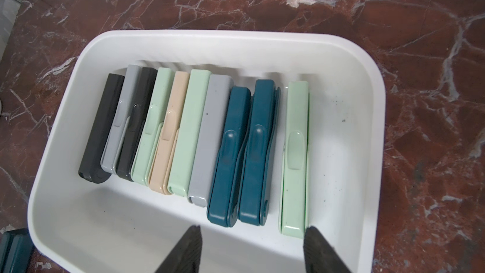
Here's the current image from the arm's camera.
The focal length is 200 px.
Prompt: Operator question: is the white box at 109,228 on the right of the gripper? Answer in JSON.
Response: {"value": false}

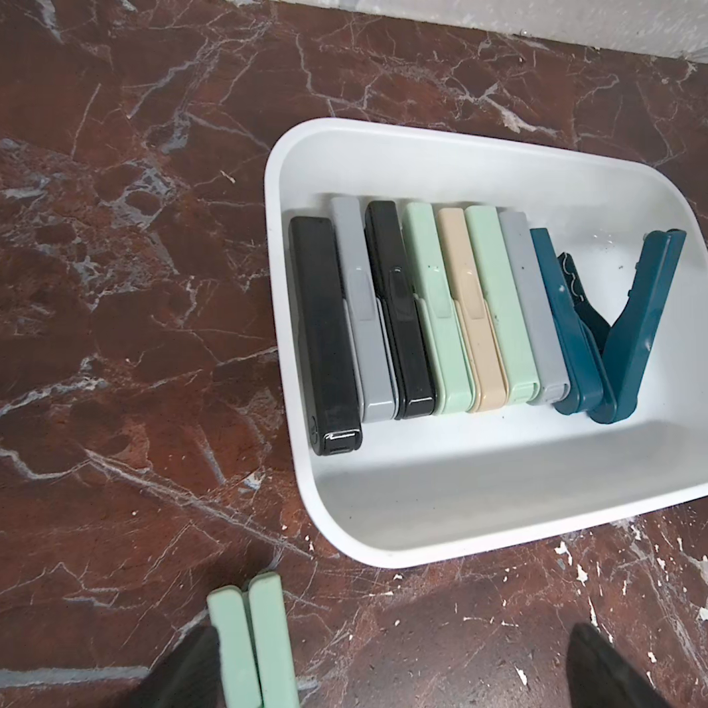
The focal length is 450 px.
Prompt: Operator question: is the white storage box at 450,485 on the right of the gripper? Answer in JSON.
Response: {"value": true}

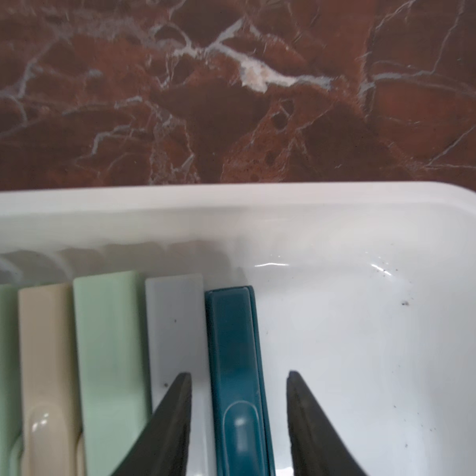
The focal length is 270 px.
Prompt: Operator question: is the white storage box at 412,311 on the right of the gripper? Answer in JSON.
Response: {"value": true}

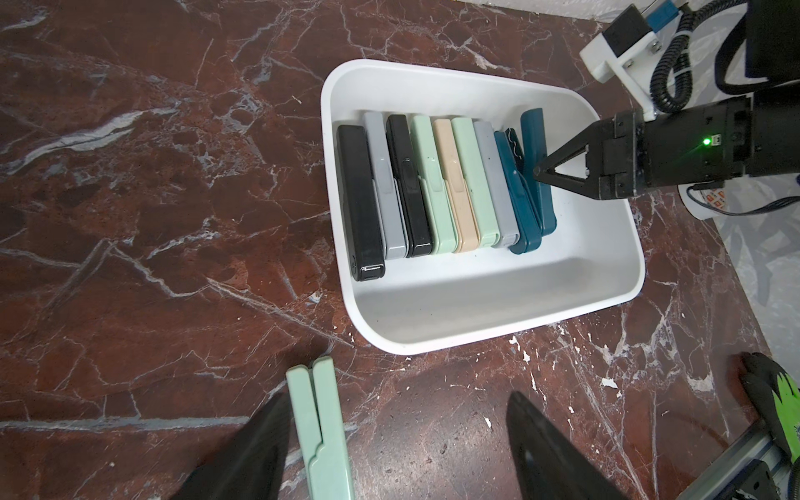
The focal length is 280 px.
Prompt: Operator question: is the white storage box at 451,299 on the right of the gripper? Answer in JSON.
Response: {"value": true}

